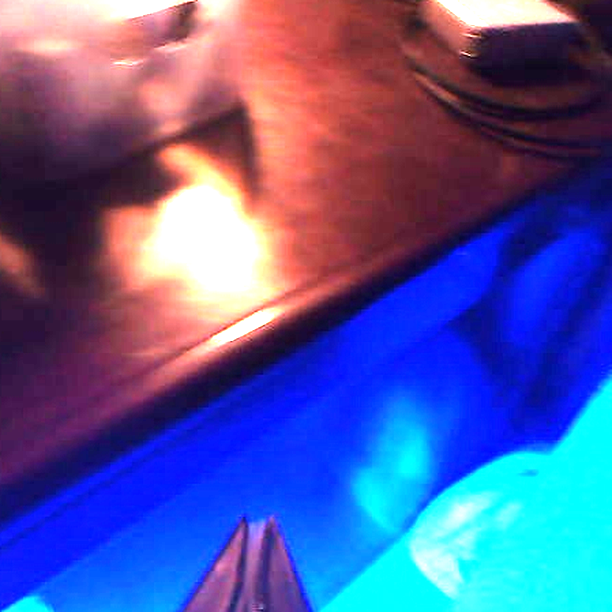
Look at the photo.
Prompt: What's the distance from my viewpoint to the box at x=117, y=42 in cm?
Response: Approximately 27.5 centimeters

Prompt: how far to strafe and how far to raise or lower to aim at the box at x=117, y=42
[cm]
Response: Left by 8.3 centimeters / up by 2.9 centimeters

